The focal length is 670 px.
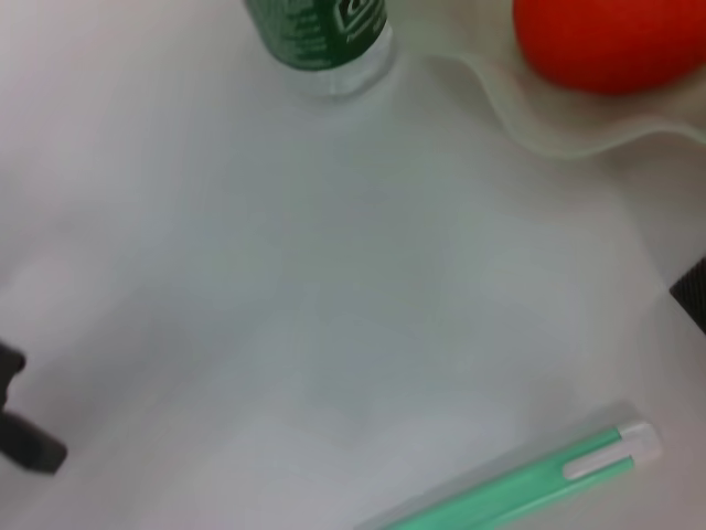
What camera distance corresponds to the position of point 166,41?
343mm

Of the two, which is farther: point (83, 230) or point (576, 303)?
point (83, 230)

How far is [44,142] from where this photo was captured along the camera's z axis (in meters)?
0.339

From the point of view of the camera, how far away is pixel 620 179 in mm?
284

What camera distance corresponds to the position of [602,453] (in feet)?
0.803

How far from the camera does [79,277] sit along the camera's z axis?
31.5 cm

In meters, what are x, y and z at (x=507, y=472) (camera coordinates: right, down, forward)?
(0.057, 0.079, 0.259)

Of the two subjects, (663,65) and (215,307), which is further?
(215,307)

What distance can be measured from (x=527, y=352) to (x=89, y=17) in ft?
0.922

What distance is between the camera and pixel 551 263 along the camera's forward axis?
0.279m

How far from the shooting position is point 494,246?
285mm

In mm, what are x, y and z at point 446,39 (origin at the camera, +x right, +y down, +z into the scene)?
(40, -107, 316)

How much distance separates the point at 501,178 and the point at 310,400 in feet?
0.415

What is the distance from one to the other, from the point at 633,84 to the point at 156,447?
0.247 m

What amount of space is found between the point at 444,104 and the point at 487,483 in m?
0.165

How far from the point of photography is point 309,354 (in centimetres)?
28.6

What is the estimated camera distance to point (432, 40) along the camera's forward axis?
0.317m

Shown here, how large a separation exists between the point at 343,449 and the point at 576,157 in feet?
0.519

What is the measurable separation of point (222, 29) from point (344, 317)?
16.3 centimetres

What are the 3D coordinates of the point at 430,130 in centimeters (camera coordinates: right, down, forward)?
(3.2, -6.2, 30.5)

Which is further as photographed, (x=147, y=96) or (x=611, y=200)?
(x=147, y=96)
